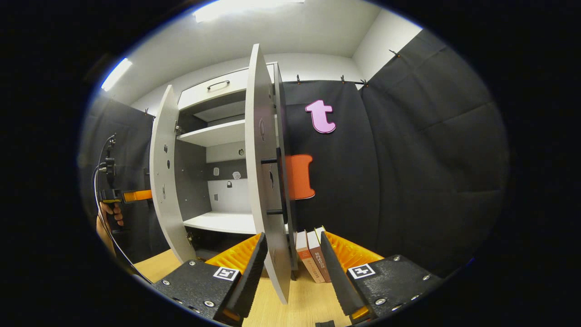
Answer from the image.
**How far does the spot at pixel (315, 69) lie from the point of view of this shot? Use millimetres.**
1454 millimeters

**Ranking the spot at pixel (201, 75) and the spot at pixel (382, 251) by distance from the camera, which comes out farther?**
the spot at pixel (201, 75)

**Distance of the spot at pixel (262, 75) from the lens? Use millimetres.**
286 millimeters

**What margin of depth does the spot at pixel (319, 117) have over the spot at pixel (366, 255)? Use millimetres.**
860 millimeters

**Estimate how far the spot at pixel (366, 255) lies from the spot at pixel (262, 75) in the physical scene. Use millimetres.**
412 millimeters

